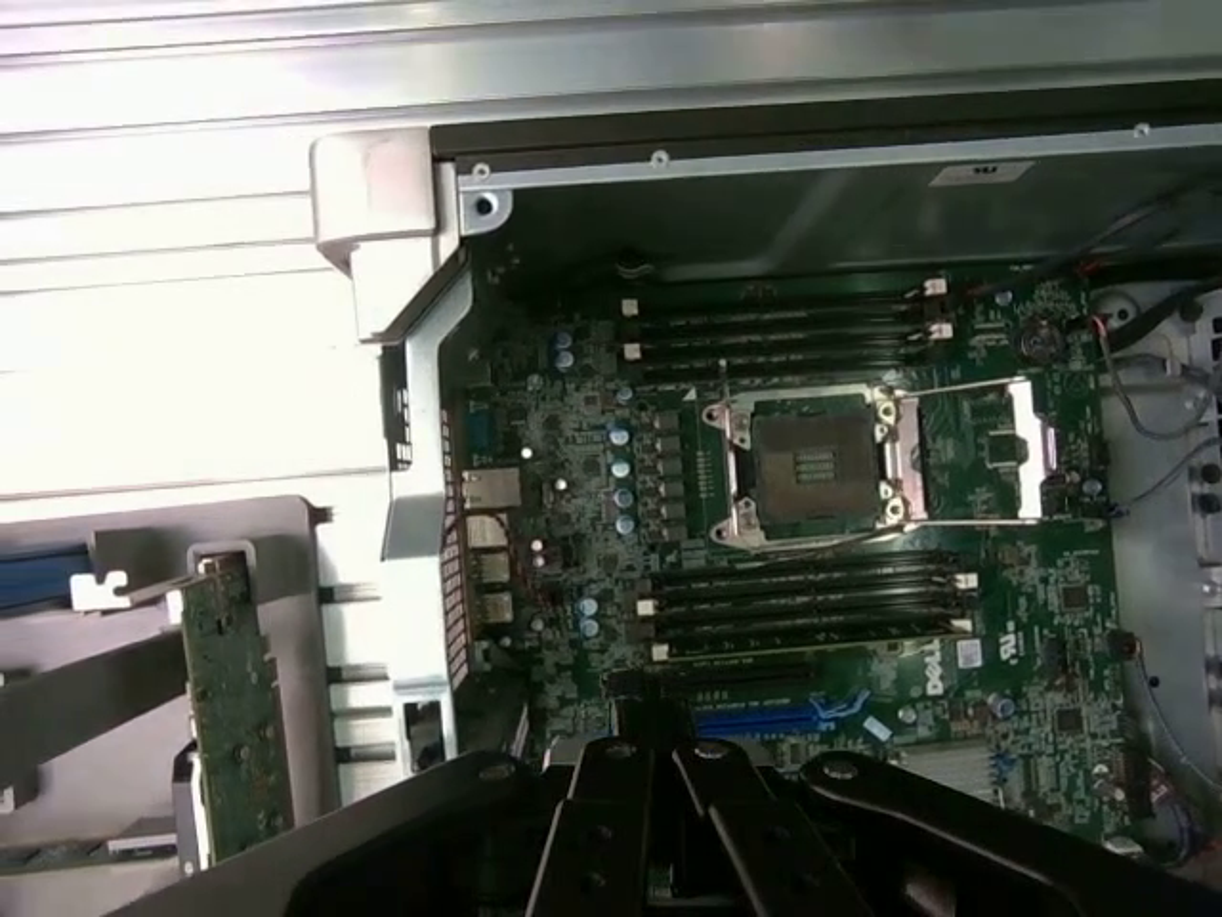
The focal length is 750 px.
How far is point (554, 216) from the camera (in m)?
0.253
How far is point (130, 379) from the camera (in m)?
0.373
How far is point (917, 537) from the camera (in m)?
0.357
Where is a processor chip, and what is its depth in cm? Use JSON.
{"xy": [816, 459], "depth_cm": 35.5}
